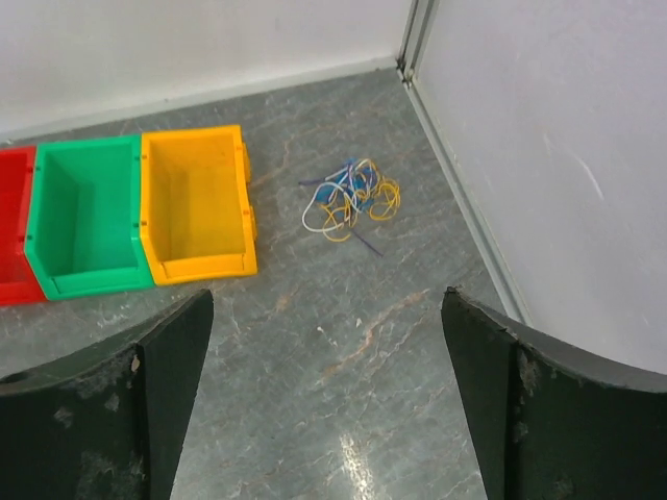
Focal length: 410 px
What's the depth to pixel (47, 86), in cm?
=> It's 55.4 centimeters away.
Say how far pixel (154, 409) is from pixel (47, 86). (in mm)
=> Close to 629 millimeters.
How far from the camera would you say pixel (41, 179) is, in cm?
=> 46.4 centimeters from the camera.
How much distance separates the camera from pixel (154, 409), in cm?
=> The depth is 10.1 centimeters.
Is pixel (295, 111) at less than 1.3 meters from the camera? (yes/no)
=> yes
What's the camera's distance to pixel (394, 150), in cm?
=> 59.7 centimeters or so.
